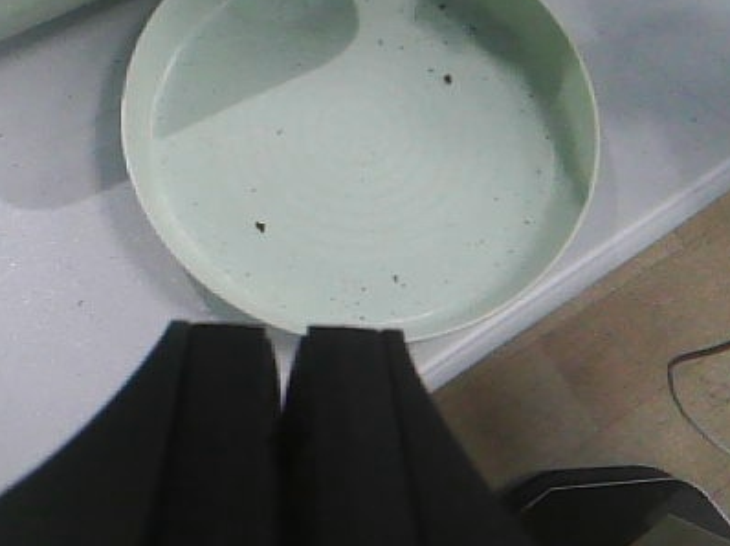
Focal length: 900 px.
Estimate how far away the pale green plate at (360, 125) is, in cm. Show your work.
Actual size ≈ 18.8 cm
Edge pixels: (121, 112), (599, 142)
Apparent size = √((599 - 121)² + (142 - 112)²) = 479 px
Depth = focal length × actual size / apparent size = 900 × 18.8 / 479 = 35.3 cm
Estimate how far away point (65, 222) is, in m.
0.351
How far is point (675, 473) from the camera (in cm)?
105.5
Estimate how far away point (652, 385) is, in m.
1.094
